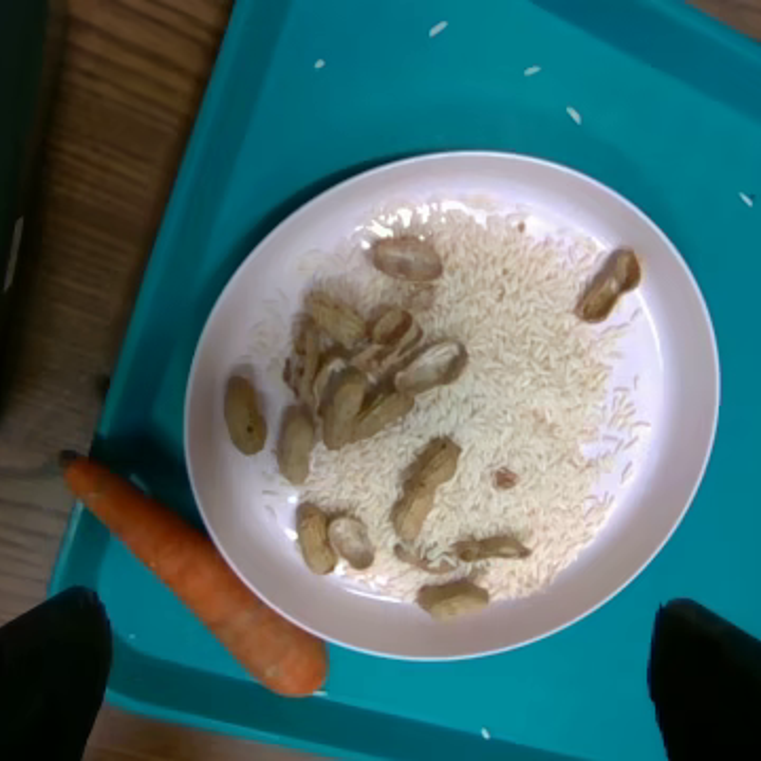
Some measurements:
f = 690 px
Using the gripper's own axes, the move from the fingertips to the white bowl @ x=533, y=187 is 50 millimeters to the right, 31 millimeters up and 157 millimeters forward.
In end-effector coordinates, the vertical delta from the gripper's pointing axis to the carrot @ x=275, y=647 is 121 millimeters down.
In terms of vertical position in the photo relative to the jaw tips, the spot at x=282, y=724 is further down.
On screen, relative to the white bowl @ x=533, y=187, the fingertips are lower.
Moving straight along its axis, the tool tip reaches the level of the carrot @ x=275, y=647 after 107 millimeters.
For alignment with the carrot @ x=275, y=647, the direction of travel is left.
